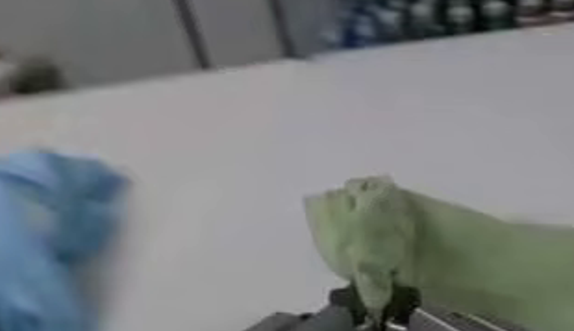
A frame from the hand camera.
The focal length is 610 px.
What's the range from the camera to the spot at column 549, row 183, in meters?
0.372 m

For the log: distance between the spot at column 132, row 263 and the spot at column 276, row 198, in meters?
0.108 m

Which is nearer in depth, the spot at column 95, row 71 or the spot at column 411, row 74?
The spot at column 411, row 74

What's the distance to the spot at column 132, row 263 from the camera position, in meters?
0.426 m

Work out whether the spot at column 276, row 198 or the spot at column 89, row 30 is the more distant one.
The spot at column 89, row 30

